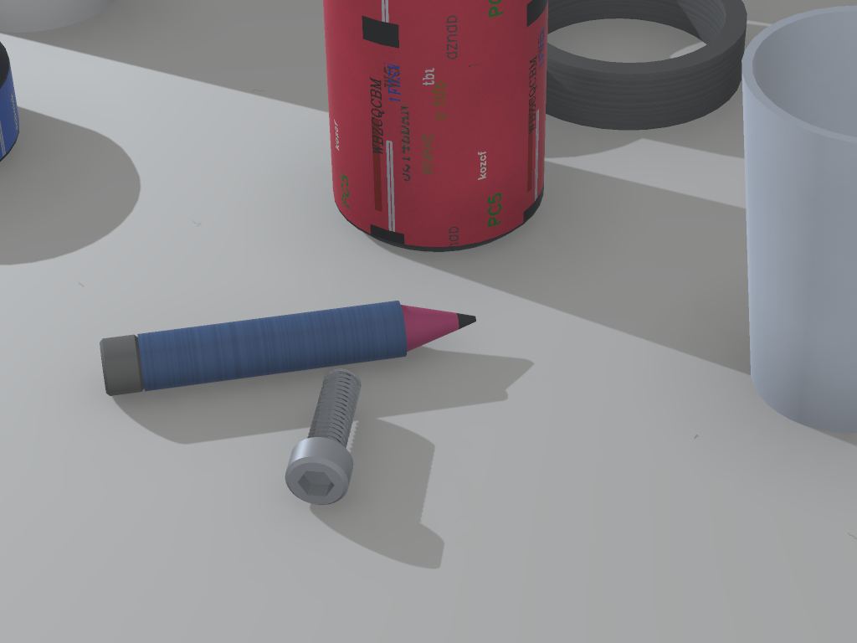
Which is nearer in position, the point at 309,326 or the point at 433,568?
the point at 433,568

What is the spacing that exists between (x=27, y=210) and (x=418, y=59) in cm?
16.2

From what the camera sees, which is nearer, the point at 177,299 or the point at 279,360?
the point at 279,360

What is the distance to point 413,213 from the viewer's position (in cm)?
66.9

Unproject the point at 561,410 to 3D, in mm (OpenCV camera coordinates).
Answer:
(41, 27, 616)

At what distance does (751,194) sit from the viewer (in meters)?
0.577

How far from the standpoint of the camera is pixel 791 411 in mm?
608

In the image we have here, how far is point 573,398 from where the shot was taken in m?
0.620

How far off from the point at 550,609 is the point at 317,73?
29.8cm

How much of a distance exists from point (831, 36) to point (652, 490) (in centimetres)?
14.3

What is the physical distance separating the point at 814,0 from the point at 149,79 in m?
0.271

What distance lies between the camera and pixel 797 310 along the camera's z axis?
0.581 m

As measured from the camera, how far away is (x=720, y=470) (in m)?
0.593

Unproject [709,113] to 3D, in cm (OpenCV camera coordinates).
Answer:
(10.5, -7.8, 75.0)

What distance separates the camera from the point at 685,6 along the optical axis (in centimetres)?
79.3

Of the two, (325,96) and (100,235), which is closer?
(100,235)

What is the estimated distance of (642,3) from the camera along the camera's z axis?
802 mm
